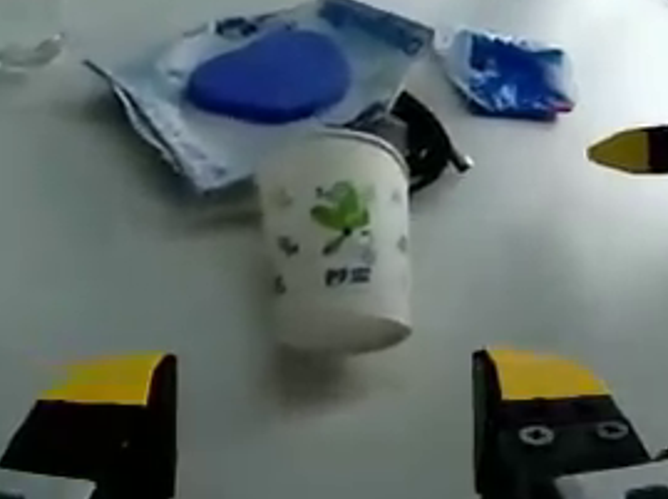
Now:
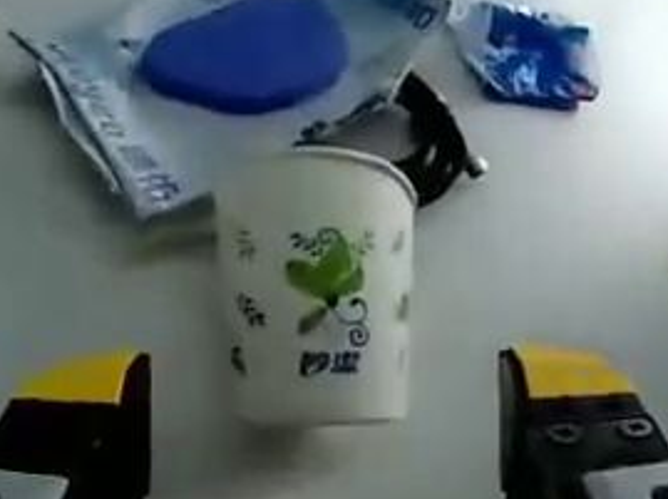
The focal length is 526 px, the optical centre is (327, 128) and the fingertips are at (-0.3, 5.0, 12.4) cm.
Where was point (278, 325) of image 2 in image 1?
[308, 251]
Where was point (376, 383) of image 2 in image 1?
[384, 292]
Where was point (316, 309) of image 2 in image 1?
[336, 237]
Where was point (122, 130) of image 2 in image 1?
[178, 132]
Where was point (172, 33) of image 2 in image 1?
[210, 64]
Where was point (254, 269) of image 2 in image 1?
[289, 215]
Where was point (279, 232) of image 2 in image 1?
[306, 187]
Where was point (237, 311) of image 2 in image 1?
[277, 250]
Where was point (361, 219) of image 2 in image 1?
[366, 177]
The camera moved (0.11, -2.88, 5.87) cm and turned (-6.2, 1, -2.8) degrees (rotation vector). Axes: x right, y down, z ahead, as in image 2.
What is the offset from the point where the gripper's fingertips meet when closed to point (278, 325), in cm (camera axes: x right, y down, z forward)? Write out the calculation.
In image 1: (308, 251)
Lens distortion: small
Without the rotation = (308, 251) rotated by (6.2, -1, 2.8) degrees = (295, 191)
Parallax in y = 191 - 325 = -134 px
Pixels from centre = 191 - 128 = 63 px
Depth = (focal length · move down - pixels from centre · move ahead) / parallax = (526 · (-2.88) - 63 · 5.87) / (-134) = (-1514.88 - 369.81) / (-134) = -1884.69 / (-134) = 14.1 cm
Right of the camera ≈ -1.4 cm
Down from the camera ≈ 5.5 cm
From the fingertips = (right, down, depth) - fingertips = (-1.4, 5.5, 14.1) - (-0.3, 5.0, 12.4) = (-1.1, 0.5, 1.7) cm
If I closed now, would that point be between the fingertips? no
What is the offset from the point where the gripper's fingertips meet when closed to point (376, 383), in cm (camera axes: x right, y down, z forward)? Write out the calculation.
In image 1: (384, 292)
Lens distortion: too large to triangulate
Depth by eye ≈ 13.0 cm
Right of the camera ≈ 1.3 cm
Down from the camera ≈ 6.9 cm
From the fingertips = (right, down, depth) - fingertips = (1.3, 6.9, 13.0) - (-0.3, 5.0, 12.4) = (1.6, 1.9, 0.6) cm
If I closed now, would that point be between the fingertips? no
